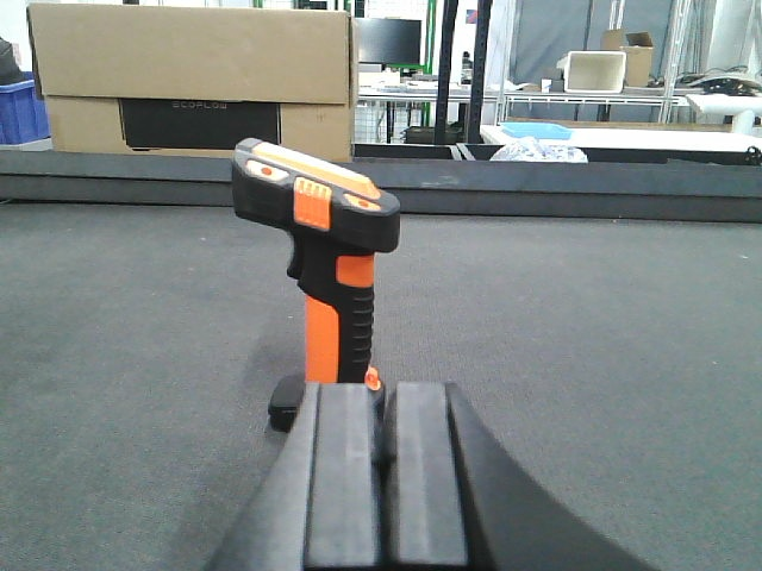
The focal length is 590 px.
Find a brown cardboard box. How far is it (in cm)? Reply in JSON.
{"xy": [207, 64], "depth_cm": 90.1}
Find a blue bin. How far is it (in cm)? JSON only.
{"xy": [22, 112], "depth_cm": 163.0}
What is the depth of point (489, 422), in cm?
40.6
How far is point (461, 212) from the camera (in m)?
0.933
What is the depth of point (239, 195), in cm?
32.6
